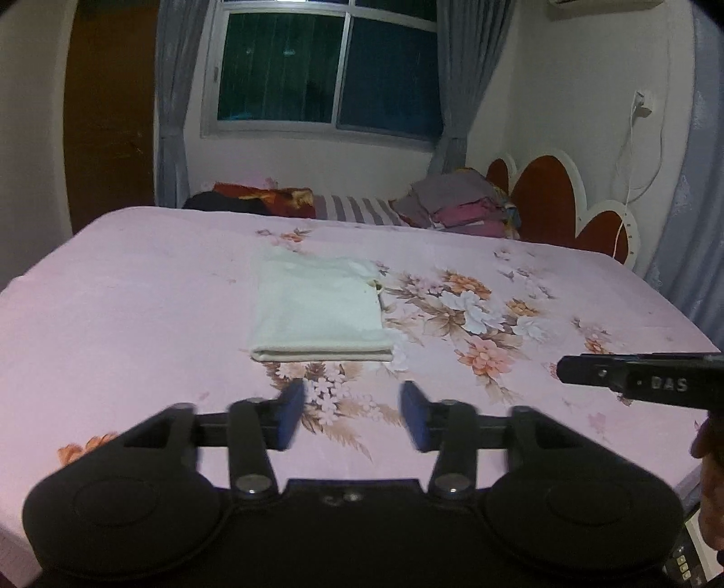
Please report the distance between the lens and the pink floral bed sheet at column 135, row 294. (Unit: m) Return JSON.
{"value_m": 0.46}
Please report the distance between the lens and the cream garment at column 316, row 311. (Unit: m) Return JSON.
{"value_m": 0.45}
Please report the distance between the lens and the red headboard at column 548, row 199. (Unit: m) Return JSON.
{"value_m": 1.59}
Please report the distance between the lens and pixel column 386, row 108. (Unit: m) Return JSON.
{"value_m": 2.01}
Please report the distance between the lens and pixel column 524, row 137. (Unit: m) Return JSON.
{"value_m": 1.84}
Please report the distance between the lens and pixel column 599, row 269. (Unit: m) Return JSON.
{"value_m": 0.92}
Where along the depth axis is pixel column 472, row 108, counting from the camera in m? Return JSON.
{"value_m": 1.94}
